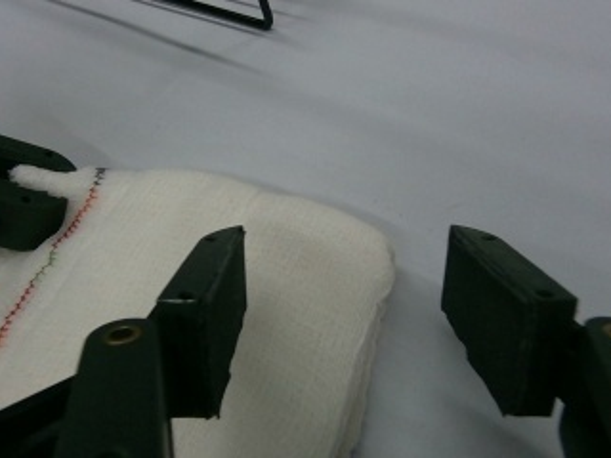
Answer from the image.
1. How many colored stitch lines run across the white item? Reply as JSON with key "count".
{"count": 1}
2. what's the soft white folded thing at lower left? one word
Cloth
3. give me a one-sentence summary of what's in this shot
A folded white cloth with a colored stitched line lies on a pale surface, with open black gripper jaws in the foreground and another set of black jaws holding the cloth at the left.
4. How far off is the cloth @ (308, 287) from whoever took this picture? Round it.
9 centimetres
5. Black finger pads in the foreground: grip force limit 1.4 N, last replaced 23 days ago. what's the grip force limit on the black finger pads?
1.4 N
